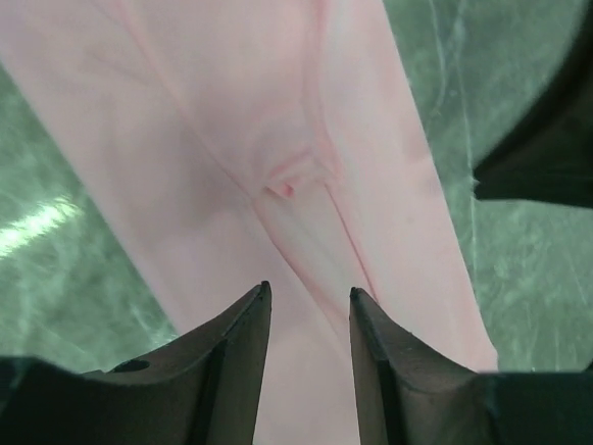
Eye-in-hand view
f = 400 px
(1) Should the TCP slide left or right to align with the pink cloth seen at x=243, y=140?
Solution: Relative to the end effector, the pink cloth seen at x=243, y=140 falls on the left.
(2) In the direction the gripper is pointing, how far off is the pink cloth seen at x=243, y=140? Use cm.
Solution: The forward offset of the pink cloth seen at x=243, y=140 from the gripper's fingertips along the gripper's pointing direction is 14.1 centimeters.
